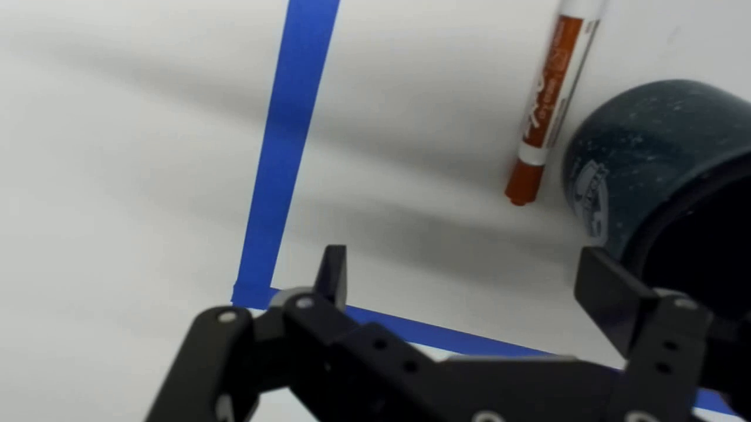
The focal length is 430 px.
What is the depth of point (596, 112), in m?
0.225
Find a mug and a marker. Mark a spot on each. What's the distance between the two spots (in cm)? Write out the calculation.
Mug: pixel (658, 141), depth ≈ 18.1 cm
Marker: pixel (551, 99), depth ≈ 22.2 cm
Gap across the image ≈ 4.0 cm
Depth gap = 22.2 − 18.1 = 4.1 cm
Distance = √(gap across the image² + depth gap²) = √(4.0² + 4.1²) = 5.7 cm
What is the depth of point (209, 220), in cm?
27.4
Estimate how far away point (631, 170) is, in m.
0.184
